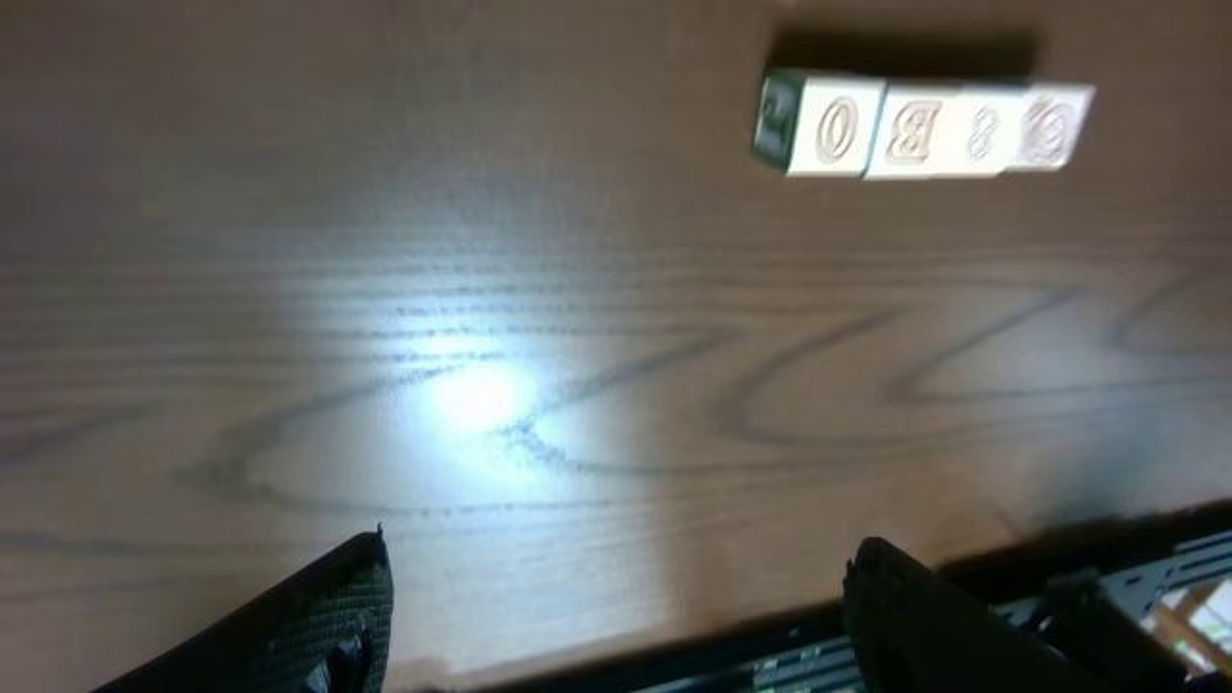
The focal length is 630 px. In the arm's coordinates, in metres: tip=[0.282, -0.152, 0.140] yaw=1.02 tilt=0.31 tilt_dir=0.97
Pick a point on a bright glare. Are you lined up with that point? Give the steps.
Bright glare: at (486, 393)
Where the gripper would land: (489, 256)
Error right in the image ≈ -0.006 m
Error up in the image ≈ -0.058 m
Image right, in the arm's axes = (cos(yaw), sin(yaw)) = (cos(1.02), sin(1.02)) = (0.523, 0.852)
Image up, in the arm's axes = (-sin(yaw), cos(yaw)) = (-0.852, 0.523)
Move = error right * image right + error up * image up = -0.006 * (0.523, 0.852) + (-0.058) * (-0.852, 0.523) = (0.046, -0.035) m
New position = tip + move = (0.282, -0.152) + (0.046, -0.035) = (0.328, -0.187) m
Length of the move = sqrt(0.046^2 + (-0.035)^2) = 0.058 m
Lined up (within 0.02 m)? 0.058 >= 0.02, so no
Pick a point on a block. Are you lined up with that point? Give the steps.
Block: at (815, 131)
Where the gripper would land: (489, 256)
Error right in the image ≈ 0.105 m
Error up in the image ≈ 0.043 m
Image right, in the arm's axes = (cos(yaw), sin(yaw)) = (cos(1.02), sin(1.02)) = (0.523, 0.852)
Image up, in the arm's axes = (-sin(yaw), cos(yaw)) = (-0.852, 0.523)
Move = error right * image right + error up * image up = 0.105 * (0.523, 0.852) + 0.043 * (-0.852, 0.523) = (0.018, 0.112) m
New position = tip + move = (0.282, -0.152) + (0.018, 0.112) = (0.300, -0.040) m
Length of the move = sqrt(0.018^2 + 0.112^2) = 0.113 m
Lined up (within 0.02 m)? 0.113 >= 0.02, so no
